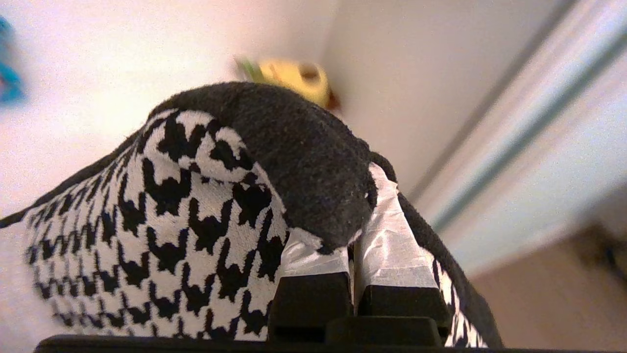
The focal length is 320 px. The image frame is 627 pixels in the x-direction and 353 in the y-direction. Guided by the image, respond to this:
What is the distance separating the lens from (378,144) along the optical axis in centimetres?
77.1

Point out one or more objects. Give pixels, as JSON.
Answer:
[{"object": "houndstooth cushion", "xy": [195, 215]}]

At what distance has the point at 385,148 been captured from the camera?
75.7 centimetres
